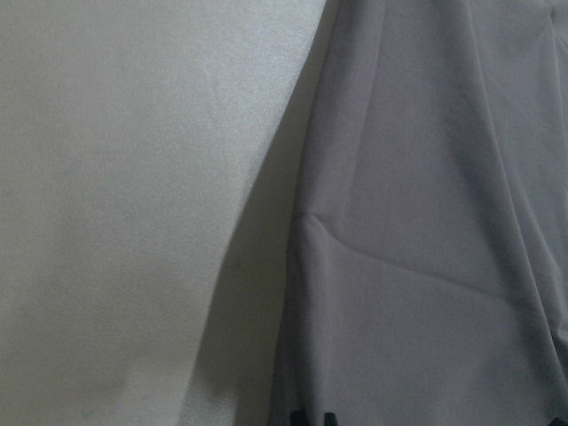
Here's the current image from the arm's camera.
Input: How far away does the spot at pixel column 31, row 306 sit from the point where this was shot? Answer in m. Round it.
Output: Around 0.13 m.
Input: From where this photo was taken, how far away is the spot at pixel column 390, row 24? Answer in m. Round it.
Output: Somewhere near 0.24 m.
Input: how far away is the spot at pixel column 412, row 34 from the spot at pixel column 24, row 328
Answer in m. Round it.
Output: Around 0.24 m.
